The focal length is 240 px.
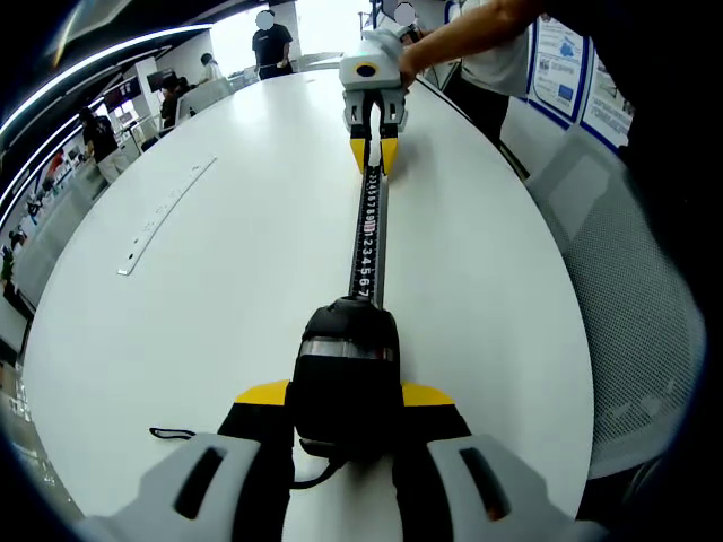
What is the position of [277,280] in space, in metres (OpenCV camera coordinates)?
(-0.070, 0.006, 0.210)

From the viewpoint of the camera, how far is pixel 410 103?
22.11 inches

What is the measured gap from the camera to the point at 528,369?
0.150 metres

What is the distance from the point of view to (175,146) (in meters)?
0.519

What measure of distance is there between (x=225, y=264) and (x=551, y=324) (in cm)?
33.8

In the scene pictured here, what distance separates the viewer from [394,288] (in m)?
0.202

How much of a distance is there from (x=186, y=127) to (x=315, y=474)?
3.757 feet

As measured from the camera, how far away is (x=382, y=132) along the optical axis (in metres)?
0.260

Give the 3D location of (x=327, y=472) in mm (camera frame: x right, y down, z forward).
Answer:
(-17, 131, 116)

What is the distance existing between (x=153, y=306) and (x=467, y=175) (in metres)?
0.450

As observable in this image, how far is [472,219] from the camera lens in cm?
25.1

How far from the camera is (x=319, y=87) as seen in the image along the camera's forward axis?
0.766 meters

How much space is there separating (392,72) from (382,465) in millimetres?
387

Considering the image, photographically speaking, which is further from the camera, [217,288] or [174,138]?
[174,138]

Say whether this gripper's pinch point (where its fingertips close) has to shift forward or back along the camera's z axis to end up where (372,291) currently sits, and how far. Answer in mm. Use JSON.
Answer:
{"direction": "forward", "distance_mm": 77}

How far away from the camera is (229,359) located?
167mm

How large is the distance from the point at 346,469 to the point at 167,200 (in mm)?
463

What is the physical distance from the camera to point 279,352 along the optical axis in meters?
0.171

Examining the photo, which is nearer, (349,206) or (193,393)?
(193,393)

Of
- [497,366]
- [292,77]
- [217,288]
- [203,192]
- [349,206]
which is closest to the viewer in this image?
[497,366]

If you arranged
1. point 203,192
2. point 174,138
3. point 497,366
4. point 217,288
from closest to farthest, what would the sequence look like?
1. point 497,366
2. point 217,288
3. point 203,192
4. point 174,138

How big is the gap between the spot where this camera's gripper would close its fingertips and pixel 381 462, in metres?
0.071

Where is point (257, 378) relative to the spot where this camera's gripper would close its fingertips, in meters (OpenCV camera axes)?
(-0.077, 0.021, 0.043)

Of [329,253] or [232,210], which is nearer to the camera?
[329,253]

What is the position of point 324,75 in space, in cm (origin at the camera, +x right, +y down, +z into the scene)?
(-17.5, -121.1, 106.9)

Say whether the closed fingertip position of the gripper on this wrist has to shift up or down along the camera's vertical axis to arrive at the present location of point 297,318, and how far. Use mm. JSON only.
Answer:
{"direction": "up", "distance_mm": 22}

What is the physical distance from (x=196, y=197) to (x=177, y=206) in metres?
0.037
